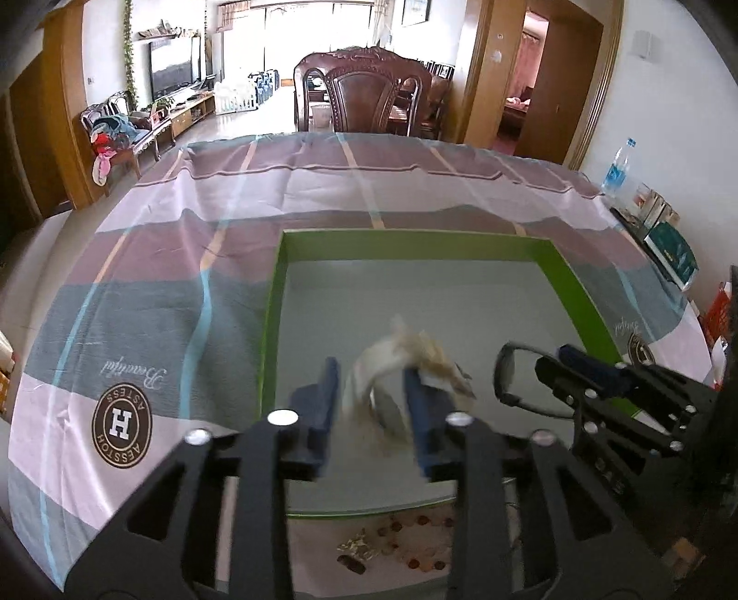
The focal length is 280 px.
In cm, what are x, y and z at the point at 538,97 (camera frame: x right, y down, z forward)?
(187.3, -217.4, 216.7)

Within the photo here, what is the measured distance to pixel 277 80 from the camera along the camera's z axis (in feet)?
12.796

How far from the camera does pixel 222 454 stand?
63 mm

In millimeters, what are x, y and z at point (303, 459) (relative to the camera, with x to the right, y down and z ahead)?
(-18, 45, 66)

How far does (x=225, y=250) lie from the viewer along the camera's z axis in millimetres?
306

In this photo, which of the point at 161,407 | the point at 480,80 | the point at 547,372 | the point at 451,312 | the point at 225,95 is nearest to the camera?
the point at 547,372

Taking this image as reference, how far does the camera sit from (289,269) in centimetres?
24.7

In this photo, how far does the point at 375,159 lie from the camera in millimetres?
508

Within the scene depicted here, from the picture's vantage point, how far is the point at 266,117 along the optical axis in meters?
3.162

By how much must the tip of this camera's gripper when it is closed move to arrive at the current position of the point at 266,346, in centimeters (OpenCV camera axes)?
(-6.1, -0.3, 2.8)

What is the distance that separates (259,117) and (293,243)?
13.163 ft

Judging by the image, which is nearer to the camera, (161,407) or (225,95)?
(161,407)

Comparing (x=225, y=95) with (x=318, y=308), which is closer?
(x=318, y=308)

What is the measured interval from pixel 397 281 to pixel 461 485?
0.760ft

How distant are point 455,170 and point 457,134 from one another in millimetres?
1827

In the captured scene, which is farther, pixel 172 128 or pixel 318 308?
pixel 172 128

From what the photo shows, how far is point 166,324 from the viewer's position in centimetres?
23.1

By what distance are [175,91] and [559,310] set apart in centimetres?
466.2

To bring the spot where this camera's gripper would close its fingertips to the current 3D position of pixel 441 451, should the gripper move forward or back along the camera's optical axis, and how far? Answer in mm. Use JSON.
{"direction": "back", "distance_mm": 60}

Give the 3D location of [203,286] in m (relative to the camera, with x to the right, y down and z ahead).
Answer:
(-0.177, -0.006, 0.265)

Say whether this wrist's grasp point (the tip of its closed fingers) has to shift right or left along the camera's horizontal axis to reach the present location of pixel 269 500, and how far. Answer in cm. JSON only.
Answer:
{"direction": "left", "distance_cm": 2.2}

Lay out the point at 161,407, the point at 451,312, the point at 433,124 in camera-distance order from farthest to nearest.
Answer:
the point at 433,124
the point at 451,312
the point at 161,407

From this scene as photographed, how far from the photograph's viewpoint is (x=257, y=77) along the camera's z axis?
3272 mm

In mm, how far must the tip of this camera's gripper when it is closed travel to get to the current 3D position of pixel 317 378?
101

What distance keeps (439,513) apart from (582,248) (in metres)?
0.444

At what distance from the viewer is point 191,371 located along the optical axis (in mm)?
205

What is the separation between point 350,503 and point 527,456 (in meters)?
0.147
